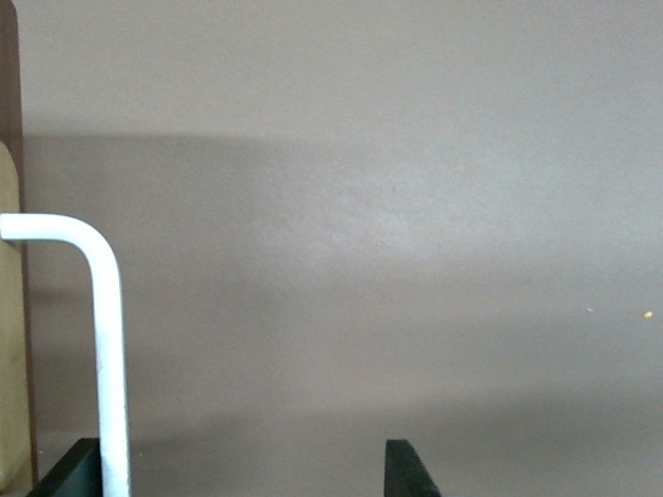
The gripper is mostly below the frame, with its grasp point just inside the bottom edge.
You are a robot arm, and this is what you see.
In the tool frame, what's the up-or-down component of the offset to the white U-shaped handle located at x=15, y=225 from the tool axis, in inches? -> 3.3 inches up
How far left or right of the fingertips is the white U-shaped handle located at x=15, y=225, in inches? -> 2.5 inches left
Looking at this photo, what's the depth of the white U-shaped handle located at x=15, y=225, in inches? -> 5.1 inches
